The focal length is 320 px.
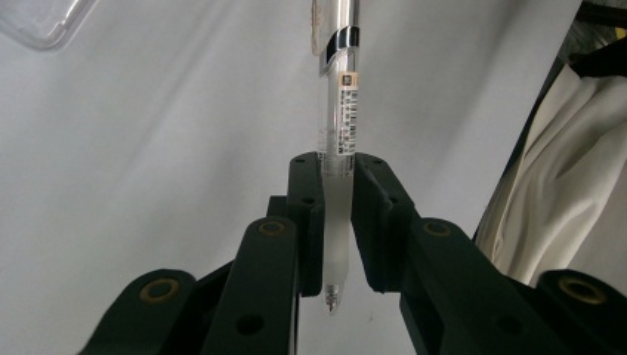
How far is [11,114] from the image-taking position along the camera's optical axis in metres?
0.119

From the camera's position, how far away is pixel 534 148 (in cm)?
23.6

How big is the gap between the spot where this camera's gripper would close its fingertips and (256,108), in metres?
0.060

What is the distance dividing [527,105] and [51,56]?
243mm

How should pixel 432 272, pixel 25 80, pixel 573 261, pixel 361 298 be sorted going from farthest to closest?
1. pixel 573 261
2. pixel 361 298
3. pixel 25 80
4. pixel 432 272

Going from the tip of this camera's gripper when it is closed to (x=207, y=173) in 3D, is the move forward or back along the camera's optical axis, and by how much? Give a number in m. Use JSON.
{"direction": "forward", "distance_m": 0.030}

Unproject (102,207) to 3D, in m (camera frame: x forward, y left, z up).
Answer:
(0.130, 0.086, -0.012)

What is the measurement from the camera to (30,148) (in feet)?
0.398

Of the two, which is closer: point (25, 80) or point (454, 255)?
point (454, 255)

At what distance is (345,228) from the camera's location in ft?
0.342

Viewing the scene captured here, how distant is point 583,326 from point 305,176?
0.222 feet

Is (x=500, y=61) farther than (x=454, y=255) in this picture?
Yes

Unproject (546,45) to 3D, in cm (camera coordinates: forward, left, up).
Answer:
(19.8, -14.5, 8.3)

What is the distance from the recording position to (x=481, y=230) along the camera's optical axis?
23.0cm

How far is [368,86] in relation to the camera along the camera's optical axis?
163 millimetres

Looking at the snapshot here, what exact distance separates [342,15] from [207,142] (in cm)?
8.1

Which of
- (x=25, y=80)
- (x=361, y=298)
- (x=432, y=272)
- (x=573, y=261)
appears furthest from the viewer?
(x=573, y=261)

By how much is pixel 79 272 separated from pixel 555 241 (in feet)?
0.862

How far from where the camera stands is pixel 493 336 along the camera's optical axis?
0.048m

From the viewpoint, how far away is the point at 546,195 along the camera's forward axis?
0.716 ft

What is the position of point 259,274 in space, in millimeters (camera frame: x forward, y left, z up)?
(60, 10, -18)

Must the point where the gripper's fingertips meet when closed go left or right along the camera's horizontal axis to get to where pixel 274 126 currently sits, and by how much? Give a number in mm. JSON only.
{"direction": "left", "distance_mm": 28}

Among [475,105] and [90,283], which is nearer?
[90,283]

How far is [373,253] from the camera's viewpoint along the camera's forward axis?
8.6cm

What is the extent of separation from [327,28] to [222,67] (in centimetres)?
6.7

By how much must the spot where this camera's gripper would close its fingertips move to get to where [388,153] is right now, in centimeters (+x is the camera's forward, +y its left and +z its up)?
(5.6, -2.9, 1.5)

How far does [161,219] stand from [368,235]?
0.093m
